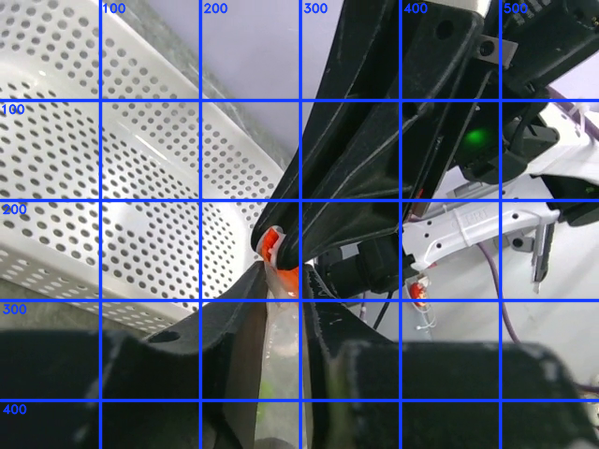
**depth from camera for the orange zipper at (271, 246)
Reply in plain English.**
Somewhere near 5.7 inches.

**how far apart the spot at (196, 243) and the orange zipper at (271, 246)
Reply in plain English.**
Looks like 10.6 inches.

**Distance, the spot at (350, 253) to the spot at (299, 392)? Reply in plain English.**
About 10.6 inches.

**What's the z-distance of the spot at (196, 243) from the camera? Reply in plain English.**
About 15.6 inches from the camera.

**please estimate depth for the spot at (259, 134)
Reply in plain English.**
Close to 25.7 inches.

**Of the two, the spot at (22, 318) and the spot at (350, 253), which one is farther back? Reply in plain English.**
The spot at (350, 253) is further away.

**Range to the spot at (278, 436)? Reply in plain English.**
About 15.1 inches from the camera.

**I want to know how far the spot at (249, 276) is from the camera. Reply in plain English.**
4.9 inches.

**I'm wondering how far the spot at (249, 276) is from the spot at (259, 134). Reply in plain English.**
Roughly 22.1 inches in a straight line.

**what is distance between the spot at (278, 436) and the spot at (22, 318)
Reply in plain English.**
It's about 10.6 inches.

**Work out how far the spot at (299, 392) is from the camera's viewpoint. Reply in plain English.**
That's 17.3 inches.

